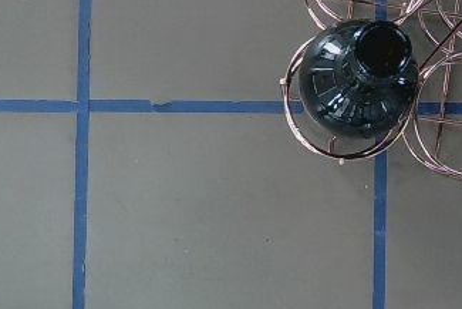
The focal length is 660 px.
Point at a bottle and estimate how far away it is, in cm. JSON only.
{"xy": [358, 69], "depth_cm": 29.2}
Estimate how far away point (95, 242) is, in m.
0.533
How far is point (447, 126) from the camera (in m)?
0.545
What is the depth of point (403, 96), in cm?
37.9
